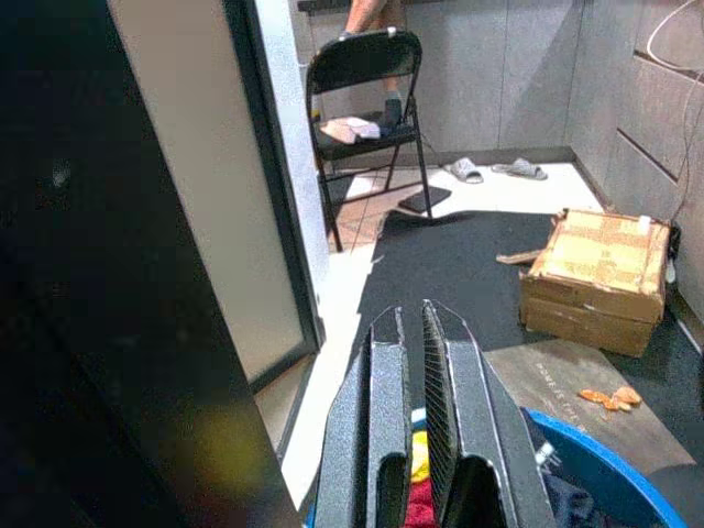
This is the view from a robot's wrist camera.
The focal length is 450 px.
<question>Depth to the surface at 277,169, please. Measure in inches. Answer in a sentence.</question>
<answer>The surface at 277,169 appears at a camera distance of 39 inches.</answer>
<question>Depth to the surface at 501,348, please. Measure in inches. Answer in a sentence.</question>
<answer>The surface at 501,348 appears at a camera distance of 47 inches.</answer>
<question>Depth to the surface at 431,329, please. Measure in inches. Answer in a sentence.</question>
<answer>The surface at 431,329 appears at a camera distance of 4 inches.</answer>
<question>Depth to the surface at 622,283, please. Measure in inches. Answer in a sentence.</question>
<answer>The surface at 622,283 appears at a camera distance of 42 inches.</answer>
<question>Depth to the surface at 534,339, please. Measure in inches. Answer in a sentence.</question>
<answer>The surface at 534,339 appears at a camera distance of 47 inches.</answer>
